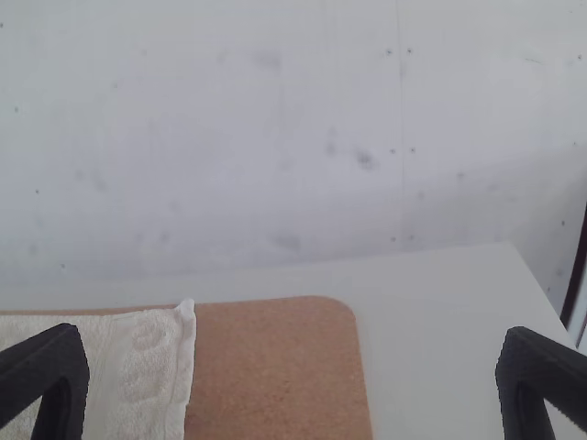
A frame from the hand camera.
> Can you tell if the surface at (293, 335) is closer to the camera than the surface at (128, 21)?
yes
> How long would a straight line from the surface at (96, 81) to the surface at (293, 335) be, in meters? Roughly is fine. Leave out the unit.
0.39
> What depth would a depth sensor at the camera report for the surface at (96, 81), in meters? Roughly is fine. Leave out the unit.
0.54
